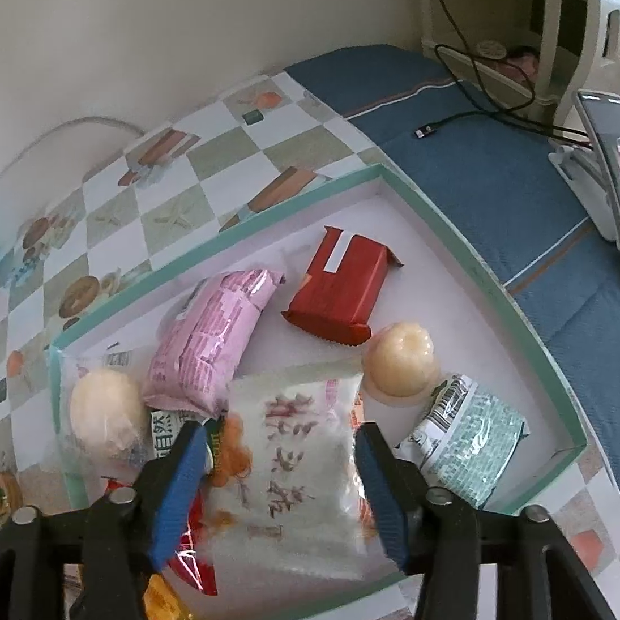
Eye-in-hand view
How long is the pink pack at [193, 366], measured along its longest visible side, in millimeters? 87 mm
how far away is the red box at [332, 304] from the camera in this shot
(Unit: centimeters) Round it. 19 cm
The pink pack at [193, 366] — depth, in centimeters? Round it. 17 cm
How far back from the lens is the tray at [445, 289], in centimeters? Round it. 21 cm
